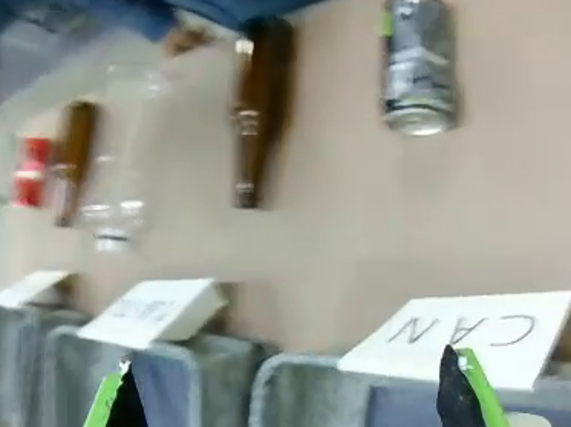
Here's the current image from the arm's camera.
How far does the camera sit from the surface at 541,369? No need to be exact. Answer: Approximately 10 inches.
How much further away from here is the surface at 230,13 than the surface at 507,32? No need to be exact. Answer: Approximately 9 inches.
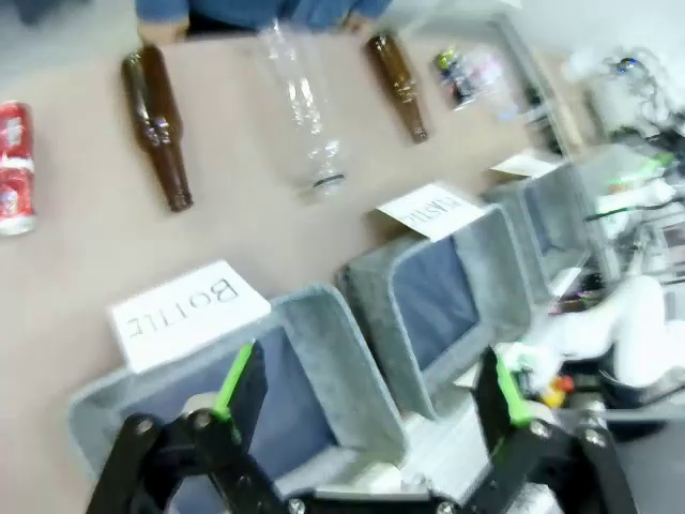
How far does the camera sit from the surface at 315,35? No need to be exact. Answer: Approximately 21 inches.
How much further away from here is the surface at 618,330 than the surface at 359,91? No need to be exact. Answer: Approximately 5 inches.
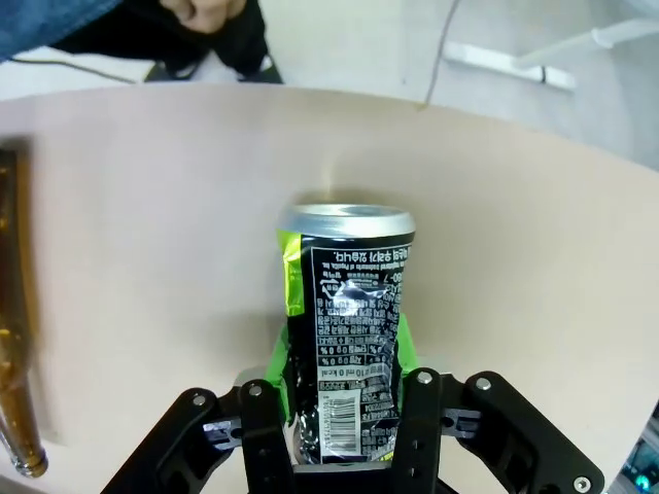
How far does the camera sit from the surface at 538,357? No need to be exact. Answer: Approximately 7 inches.
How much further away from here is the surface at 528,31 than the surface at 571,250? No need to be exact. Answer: Approximately 30 inches.
